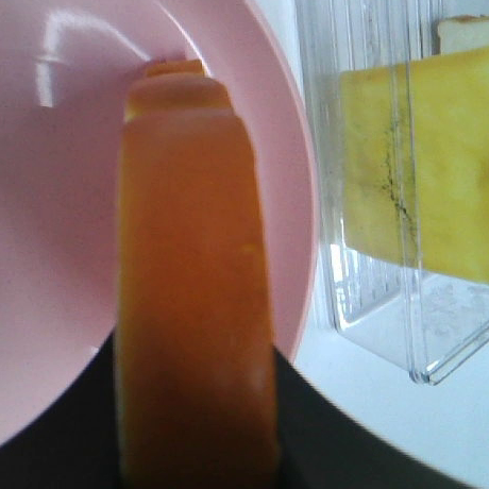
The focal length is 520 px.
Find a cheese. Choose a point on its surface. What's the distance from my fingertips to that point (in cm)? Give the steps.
Where the fingertips would meet: at (182, 349), depth ≈ 12.1 cm
Cheese: at (455, 208), depth ≈ 18.6 cm
Ahead = object depth - fingertip depth = 18.6 - 12.1 = 6.5 cm
Right of the fingertips ≈ 9.6 cm
Down from the fingertips ≈ -3.3 cm
Total distance = √(ahead² + right² + down²) = √(6.5² + 9.6² + (-3.3)²) = 12.1 cm
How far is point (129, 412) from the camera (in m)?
0.061
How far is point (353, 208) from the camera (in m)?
0.231
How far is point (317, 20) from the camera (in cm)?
22.7
